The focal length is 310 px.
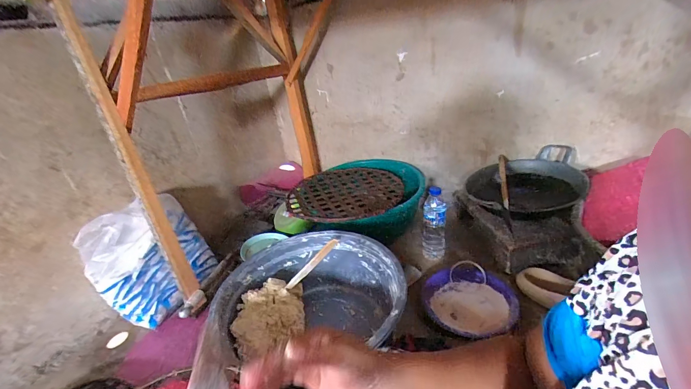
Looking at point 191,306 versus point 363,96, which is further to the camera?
point 363,96

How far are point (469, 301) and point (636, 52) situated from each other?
753 millimetres

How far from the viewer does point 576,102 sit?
893mm

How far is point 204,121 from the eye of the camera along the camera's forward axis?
1.12m

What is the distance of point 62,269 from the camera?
0.80 meters

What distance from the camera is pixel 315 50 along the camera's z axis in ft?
4.22

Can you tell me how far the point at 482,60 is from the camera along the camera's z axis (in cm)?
96.2

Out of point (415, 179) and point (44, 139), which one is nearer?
point (44, 139)

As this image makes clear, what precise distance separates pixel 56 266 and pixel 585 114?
147.5 centimetres

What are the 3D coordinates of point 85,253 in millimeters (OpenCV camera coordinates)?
(-663, 150, 800)

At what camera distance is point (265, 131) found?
1406mm

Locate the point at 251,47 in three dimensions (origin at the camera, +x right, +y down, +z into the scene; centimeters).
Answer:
(-35.4, -55.5, 118.2)

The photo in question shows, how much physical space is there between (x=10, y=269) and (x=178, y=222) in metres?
0.35

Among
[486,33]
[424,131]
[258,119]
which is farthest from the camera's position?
[258,119]

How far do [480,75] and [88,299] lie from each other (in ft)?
4.30

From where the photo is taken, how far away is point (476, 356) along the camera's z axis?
1.074ft

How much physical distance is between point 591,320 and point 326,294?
716mm

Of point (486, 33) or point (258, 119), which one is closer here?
point (486, 33)

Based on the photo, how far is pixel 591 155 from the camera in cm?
92.6

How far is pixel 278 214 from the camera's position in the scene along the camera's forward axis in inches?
47.23

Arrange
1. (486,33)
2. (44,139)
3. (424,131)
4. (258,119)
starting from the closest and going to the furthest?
1. (44,139)
2. (486,33)
3. (424,131)
4. (258,119)

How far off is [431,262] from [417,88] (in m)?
0.59

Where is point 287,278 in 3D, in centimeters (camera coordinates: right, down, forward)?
(-16.2, 23.4, 87.0)
